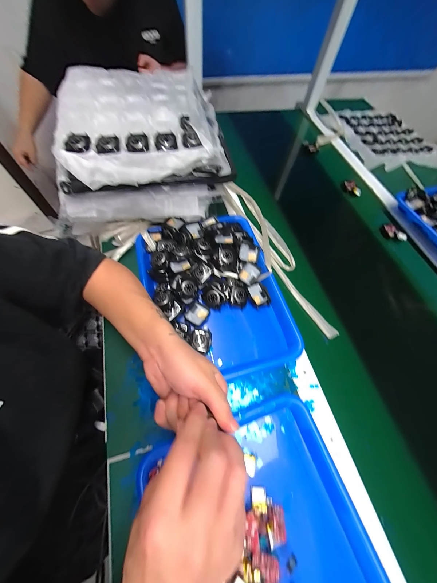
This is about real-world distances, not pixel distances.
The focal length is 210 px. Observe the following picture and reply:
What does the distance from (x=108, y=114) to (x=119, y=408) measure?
528 millimetres

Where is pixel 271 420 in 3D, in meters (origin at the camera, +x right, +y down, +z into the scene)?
(0.081, 0.197, 0.321)

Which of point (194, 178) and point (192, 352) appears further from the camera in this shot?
point (194, 178)

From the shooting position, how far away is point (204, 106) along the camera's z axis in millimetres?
472

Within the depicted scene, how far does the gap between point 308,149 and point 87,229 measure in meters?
0.68

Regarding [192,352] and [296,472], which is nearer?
[192,352]

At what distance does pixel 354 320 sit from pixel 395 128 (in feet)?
2.32

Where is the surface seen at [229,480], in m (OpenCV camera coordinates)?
(0.008, 0.130, 0.145)

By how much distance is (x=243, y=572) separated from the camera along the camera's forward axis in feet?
0.80

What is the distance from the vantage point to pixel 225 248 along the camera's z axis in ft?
1.38

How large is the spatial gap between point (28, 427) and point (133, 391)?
0.12 meters

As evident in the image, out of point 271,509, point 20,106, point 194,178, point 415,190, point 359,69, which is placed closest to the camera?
point 271,509

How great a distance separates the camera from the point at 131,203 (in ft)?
1.33

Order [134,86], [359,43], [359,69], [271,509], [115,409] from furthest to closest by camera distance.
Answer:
[359,69]
[359,43]
[134,86]
[115,409]
[271,509]

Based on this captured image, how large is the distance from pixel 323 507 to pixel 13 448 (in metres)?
0.38

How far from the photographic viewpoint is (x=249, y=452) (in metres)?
0.30

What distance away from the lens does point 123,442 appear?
30.6 cm

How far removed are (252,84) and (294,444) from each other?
167.5 centimetres

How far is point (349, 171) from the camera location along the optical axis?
2.102 ft

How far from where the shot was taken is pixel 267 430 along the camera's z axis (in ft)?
1.04

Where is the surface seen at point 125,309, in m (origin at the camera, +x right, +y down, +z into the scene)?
(-0.121, 0.023, 0.273)

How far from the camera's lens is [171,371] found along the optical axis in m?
0.21

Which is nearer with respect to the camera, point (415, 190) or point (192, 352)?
point (192, 352)
